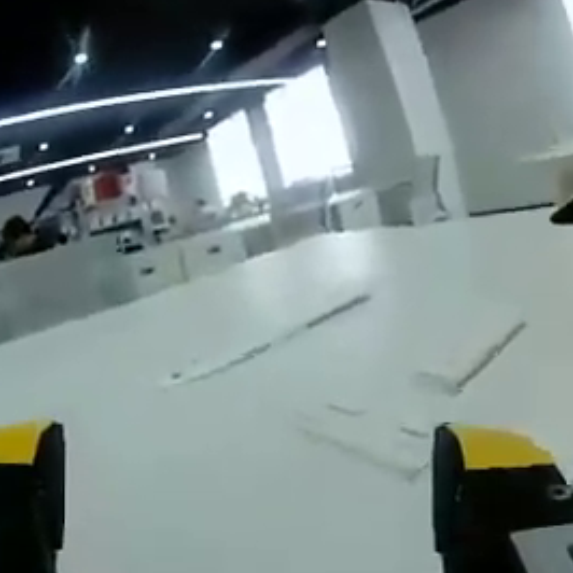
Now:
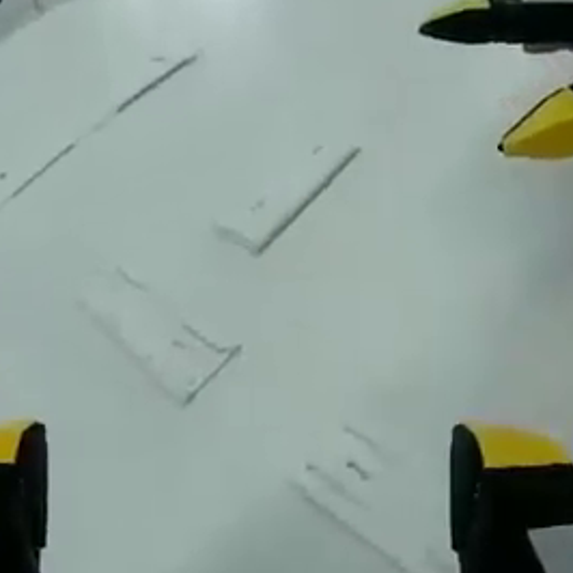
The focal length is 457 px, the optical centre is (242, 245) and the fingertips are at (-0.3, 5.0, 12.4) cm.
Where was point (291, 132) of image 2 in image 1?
[468, 323]
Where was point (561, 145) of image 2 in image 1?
out of view
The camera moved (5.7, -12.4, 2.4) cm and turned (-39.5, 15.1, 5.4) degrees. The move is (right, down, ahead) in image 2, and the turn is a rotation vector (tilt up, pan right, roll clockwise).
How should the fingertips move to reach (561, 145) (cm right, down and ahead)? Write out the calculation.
Same point in image 1: out of view, so can't triangulate
Estimated depth: about 16.0 cm
Right of the camera: about 13.9 cm
Down from the camera: about -4.3 cm
From the fingertips = (right, down, depth) - fingertips = (13.9, -4.3, 16.0) - (-0.3, 5.0, 12.4) = (14.2, -9.3, 3.6) cm
Is that point where the fingertips would close? no
